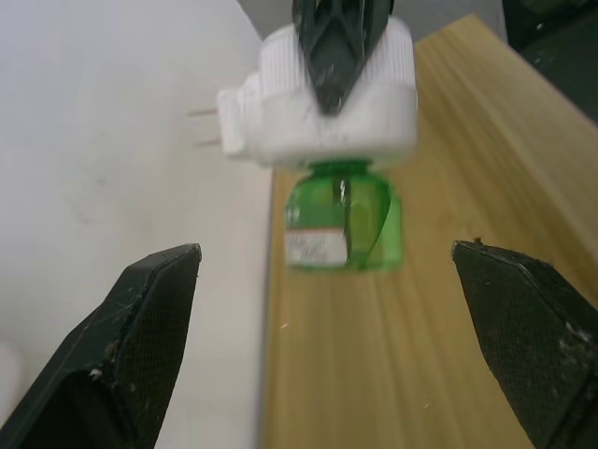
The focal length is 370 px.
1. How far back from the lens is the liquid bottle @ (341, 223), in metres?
around 0.111 m
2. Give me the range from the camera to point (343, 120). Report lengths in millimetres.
around 105 mm
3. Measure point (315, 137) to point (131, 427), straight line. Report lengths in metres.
around 0.081 m
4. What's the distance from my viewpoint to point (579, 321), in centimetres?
around 6.1 cm
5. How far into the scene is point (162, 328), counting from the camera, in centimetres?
around 7.3 cm
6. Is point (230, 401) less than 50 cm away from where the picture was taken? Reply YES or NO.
YES
